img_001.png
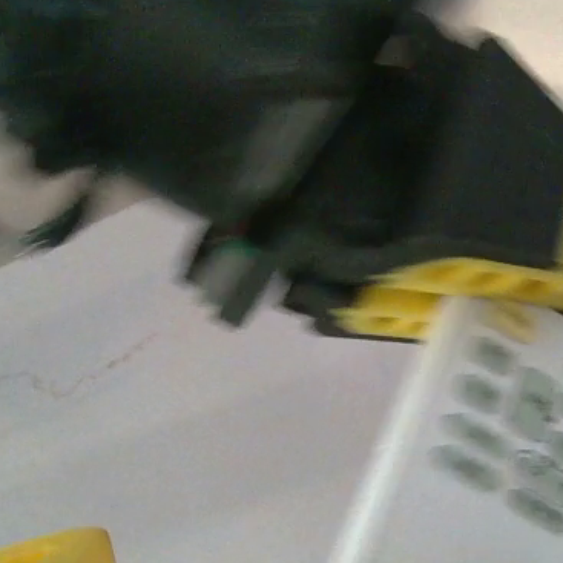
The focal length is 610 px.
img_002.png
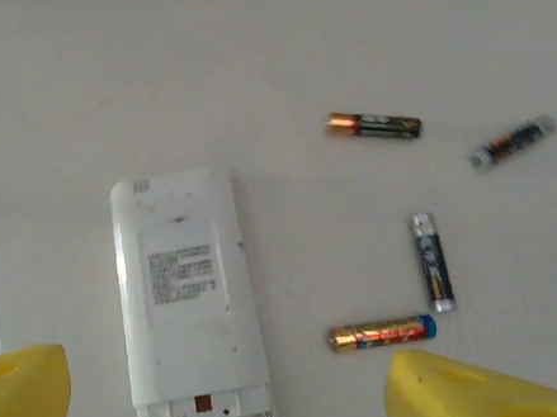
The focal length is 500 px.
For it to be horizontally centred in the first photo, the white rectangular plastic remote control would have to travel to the left.
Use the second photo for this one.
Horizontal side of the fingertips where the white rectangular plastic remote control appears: left
